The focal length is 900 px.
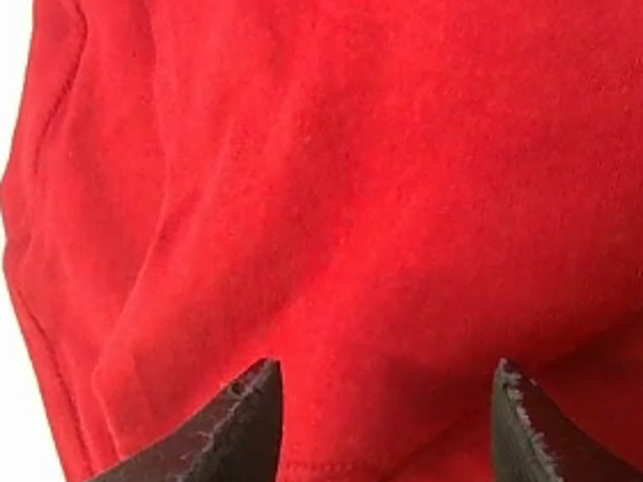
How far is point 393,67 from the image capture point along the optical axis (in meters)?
0.19

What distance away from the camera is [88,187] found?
0.28 m

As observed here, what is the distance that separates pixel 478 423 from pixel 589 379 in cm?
2.9

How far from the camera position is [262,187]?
220mm

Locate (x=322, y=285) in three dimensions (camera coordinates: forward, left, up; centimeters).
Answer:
(20.5, -0.1, -1.0)

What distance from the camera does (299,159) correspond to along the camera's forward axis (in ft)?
0.69

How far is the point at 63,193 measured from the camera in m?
0.29

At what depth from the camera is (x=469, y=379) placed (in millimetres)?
177

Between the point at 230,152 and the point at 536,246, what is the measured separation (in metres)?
0.09

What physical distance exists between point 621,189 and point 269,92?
96 millimetres

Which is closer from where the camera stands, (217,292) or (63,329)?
(217,292)

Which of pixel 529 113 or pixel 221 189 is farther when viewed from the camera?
pixel 221 189

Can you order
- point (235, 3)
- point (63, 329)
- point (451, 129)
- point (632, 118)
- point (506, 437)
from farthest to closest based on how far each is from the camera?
1. point (63, 329)
2. point (235, 3)
3. point (451, 129)
4. point (632, 118)
5. point (506, 437)

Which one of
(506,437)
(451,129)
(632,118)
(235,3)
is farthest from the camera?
(235,3)

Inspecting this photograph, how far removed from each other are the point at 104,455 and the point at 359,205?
0.14 metres

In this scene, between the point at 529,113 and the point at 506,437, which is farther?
the point at 529,113

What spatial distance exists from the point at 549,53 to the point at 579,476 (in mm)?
90

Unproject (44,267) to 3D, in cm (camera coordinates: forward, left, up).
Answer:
(30.8, 9.1, -0.9)

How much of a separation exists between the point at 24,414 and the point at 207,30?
166 mm

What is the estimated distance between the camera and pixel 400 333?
0.19m

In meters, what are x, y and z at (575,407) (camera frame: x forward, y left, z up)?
(0.161, -0.047, -0.031)

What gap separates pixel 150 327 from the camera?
0.25m

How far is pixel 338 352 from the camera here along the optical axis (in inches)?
7.69
